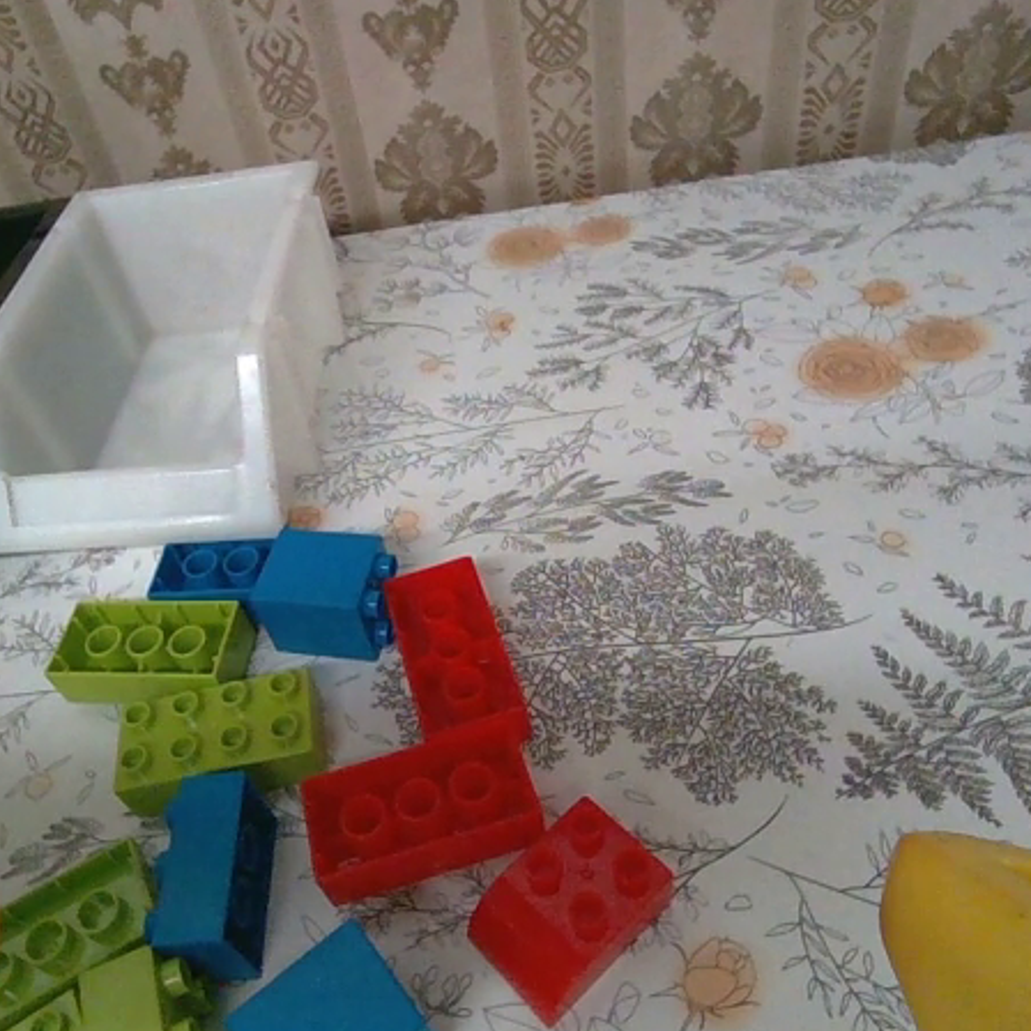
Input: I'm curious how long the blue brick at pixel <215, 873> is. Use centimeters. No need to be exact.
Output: about 5cm
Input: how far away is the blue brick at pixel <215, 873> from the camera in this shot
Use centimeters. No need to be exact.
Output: about 24cm
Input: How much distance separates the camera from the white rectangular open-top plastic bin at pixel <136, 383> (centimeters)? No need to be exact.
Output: about 44cm
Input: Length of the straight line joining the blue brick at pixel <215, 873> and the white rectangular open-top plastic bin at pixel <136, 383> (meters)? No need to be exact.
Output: about 0.28m
